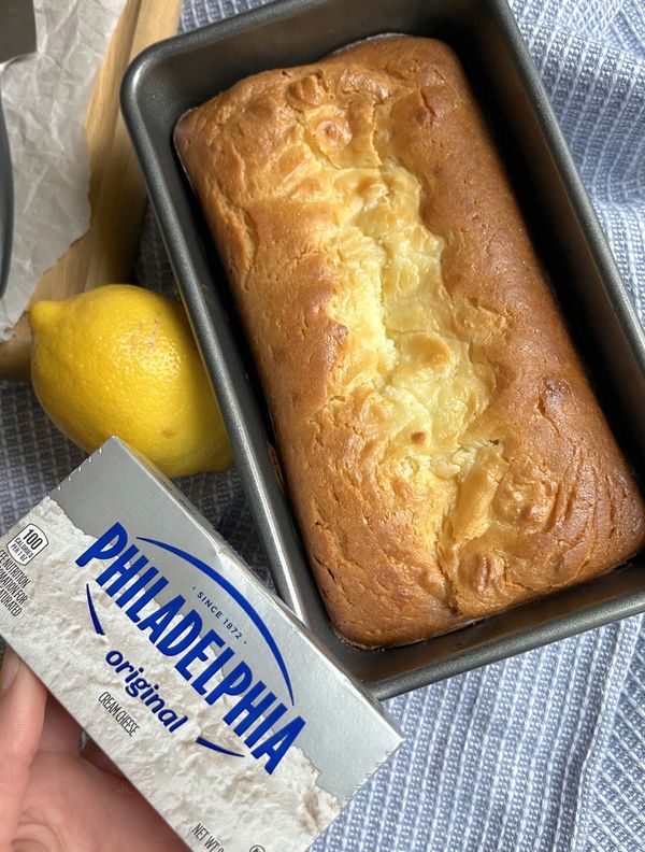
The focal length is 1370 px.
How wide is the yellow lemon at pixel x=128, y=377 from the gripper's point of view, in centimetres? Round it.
about 6 cm
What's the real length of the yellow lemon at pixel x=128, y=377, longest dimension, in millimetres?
about 87 mm
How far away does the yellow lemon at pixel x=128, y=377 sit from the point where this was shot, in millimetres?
about 471 mm
